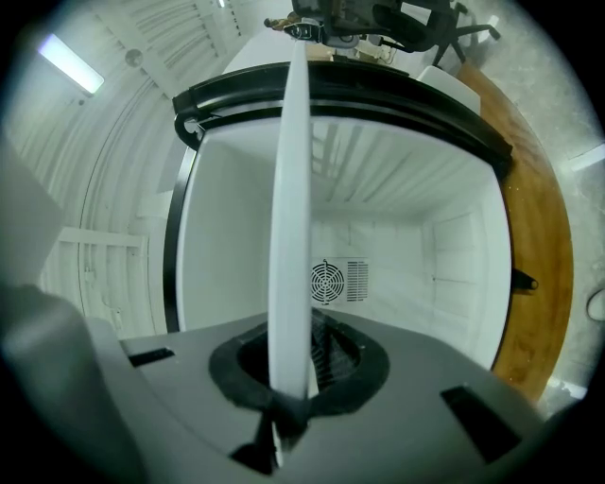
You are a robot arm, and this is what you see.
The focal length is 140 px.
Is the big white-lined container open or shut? Open
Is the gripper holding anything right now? It seems to be holding a long, thin white piece that sticks out in front of it.
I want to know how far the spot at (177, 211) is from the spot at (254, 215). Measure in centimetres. Approx. 13.7 centimeters.
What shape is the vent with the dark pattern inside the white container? It is round, with slots arranged in rings.
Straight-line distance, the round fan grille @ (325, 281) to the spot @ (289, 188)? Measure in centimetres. Approx. 26.4 centimeters.
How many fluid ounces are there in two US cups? 16 fluid ounces
